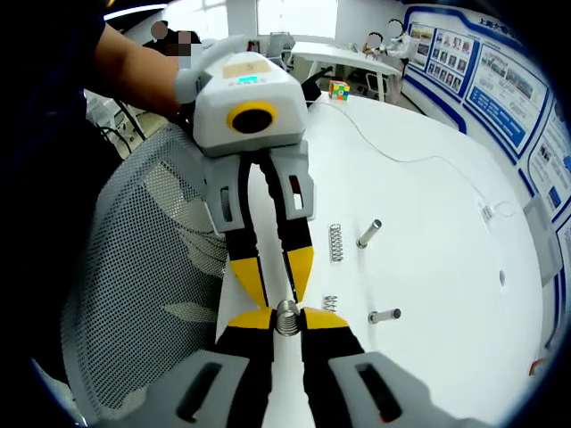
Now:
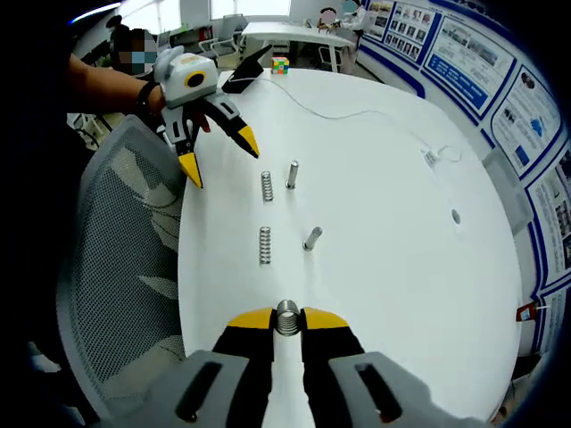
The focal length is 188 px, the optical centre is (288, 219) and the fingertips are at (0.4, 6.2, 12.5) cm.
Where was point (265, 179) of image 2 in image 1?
[333, 233]
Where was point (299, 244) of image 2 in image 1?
[365, 315]
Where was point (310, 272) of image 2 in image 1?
[372, 340]
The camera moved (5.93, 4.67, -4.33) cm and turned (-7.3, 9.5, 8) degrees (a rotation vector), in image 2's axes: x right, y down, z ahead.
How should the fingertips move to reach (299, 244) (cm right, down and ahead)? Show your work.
Same point in image 1: (365, 315)
Lens distortion: too large to triangulate
Estimated depth ~ 27.1 cm
Right of the camera = (x - centre x) * depth / focal length = (299 - 288) * 27.1 / 188 = 1.6 cm
Down from the camera = (y - centre y) * depth / focal length = (244 - 219) * 27.1 / 188 = 3.6 cm
Offset = (right, down, depth) - fingertips = (1.6, 3.6, 27.1) - (0.4, 6.2, 12.5) = (1.2, -2.6, 14.6) cm
Between the fingers? no
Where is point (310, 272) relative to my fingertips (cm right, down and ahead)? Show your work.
Same point in image 1: (372, 340)
Lens distortion: too large to triangulate
Estimated depth ~ 25.6 cm
Right of the camera ~ 3.1 cm
Down from the camera ~ 7.4 cm
Offset = (right, down, depth) - fingertips = (3.1, 7.4, 25.6) - (0.4, 6.2, 12.5) = (2.7, 1.2, 13.1) cm
Between the fingers? no
